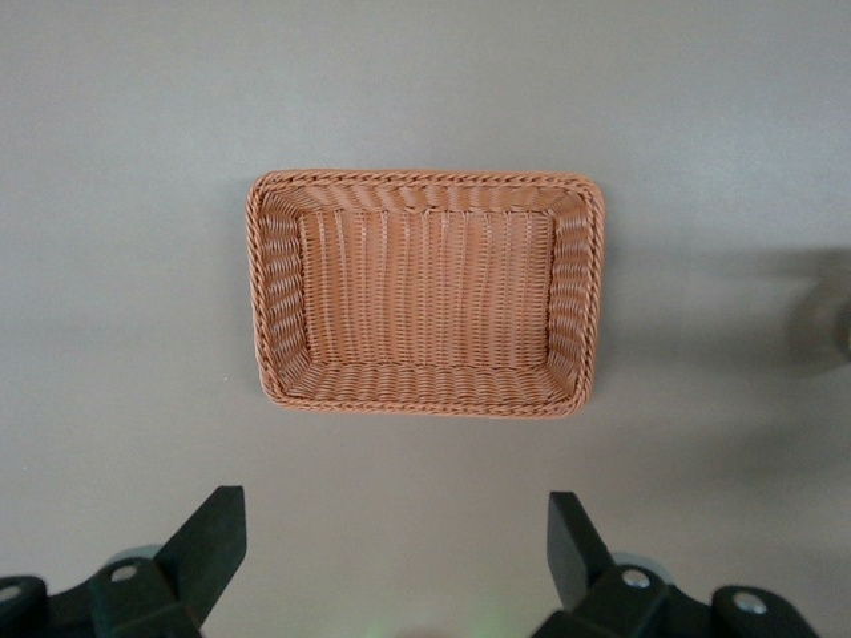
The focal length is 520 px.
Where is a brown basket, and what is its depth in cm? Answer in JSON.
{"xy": [415, 291], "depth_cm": 57.2}
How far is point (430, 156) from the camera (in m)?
0.541
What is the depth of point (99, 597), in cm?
9.9
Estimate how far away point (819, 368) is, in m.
0.575
